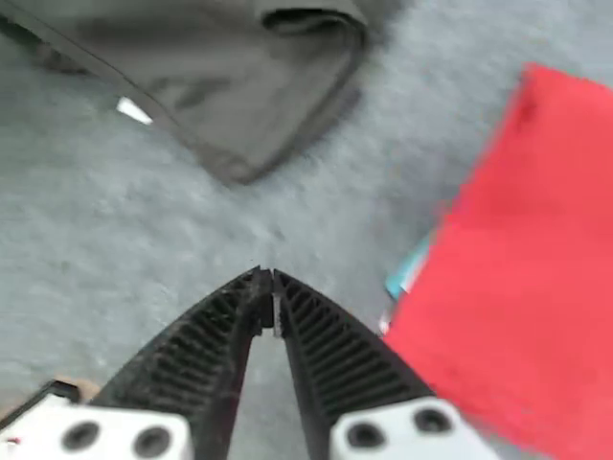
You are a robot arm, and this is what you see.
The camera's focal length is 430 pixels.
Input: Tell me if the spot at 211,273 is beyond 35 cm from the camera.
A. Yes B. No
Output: B. No
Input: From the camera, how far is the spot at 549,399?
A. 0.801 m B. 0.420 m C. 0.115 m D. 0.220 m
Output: D. 0.220 m
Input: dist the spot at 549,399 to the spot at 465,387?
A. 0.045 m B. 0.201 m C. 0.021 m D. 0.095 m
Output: A. 0.045 m
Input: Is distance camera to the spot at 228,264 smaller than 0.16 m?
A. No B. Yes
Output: A. No
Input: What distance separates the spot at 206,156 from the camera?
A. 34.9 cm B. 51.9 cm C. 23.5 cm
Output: C. 23.5 cm
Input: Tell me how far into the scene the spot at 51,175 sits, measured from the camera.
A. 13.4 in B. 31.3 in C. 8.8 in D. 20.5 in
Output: C. 8.8 in
